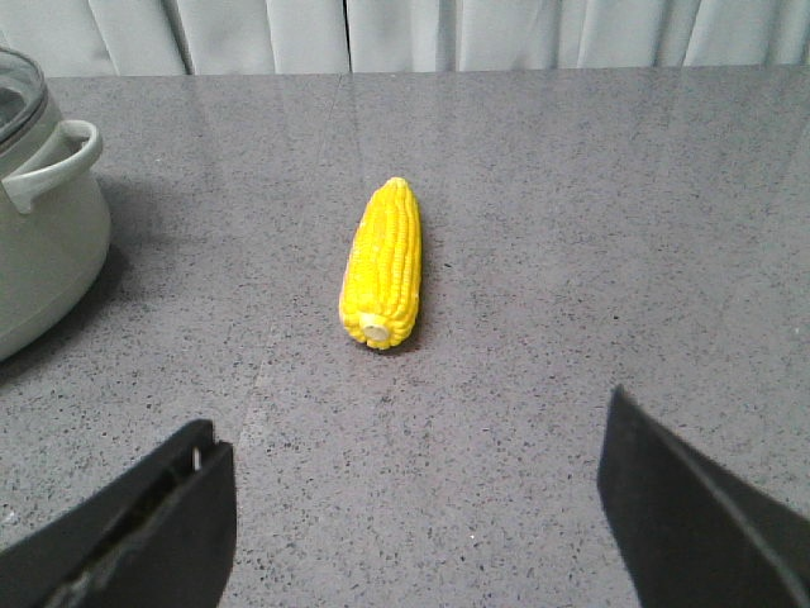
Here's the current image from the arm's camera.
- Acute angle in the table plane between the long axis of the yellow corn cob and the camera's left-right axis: 87 deg
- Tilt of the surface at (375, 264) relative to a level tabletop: 0 deg
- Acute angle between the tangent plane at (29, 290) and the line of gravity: 1 deg
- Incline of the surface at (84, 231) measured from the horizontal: 88 deg
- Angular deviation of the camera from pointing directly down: 47 deg
